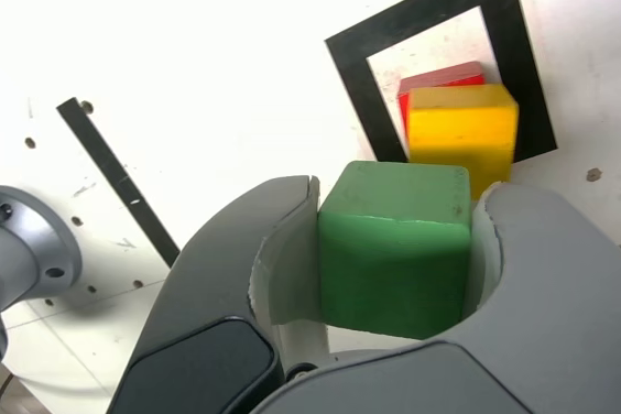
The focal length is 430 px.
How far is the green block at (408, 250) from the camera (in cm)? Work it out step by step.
Actual size ≈ 3.7 cm
Opposite edges: (319, 247), (468, 253)
Apparent size = sqrt((468 - 319)^2 + (253 - 247)^2) = 149 px
Distance = focal length * actual size / apparent size = 430 * 3.7 / 149 = 10.7 cm
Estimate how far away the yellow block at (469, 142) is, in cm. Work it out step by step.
Actual size ≈ 4.0 cm
Opposite edges: (407, 142), (514, 142)
Apparent size = 514 - 407 = 107 px
Distance = focal length * actual size / apparent size = 430 * 4.0 / 107 = 16.1 cm
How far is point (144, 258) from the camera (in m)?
0.346
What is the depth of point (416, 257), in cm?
10.7
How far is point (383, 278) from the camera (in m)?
0.112
